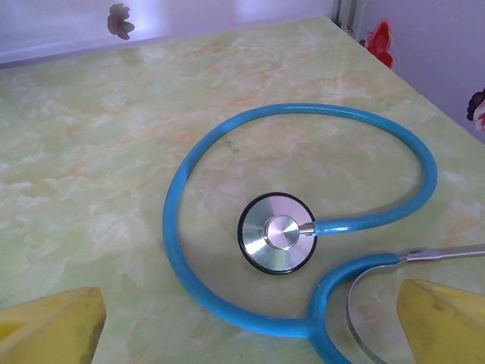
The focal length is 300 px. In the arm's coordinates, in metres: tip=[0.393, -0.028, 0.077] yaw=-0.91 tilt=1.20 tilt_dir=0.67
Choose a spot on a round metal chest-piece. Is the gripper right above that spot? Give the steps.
Round metal chest-piece: at (277, 233)
Going straight down, the gripper lands at: (257, 353)
Error right in the image ≈ 0.015 m
Error up in the image ≈ 0.055 m
Image right, in the arm's axes = (cos(yaw), sin(yaw)) = (cos(-0.91), sin(-0.91)) = (0.614, -0.790)
Image up, in the arm's axes = (-sin(yaw), cos(yaw)) = (0.790, 0.614)
Move = error right * image right + error up * image up = 0.015 * (0.614, -0.790) + 0.055 * (0.790, 0.614) = (0.053, 0.022) m
New position = tip + move = (0.393, -0.028) + (0.053, 0.022) = (0.446, -0.006) m
Length of the move = sqrt(0.053^2 + 0.022^2) = 0.057 m
Lined up (within 0.02 m)? 0.057 >= 0.02, so no
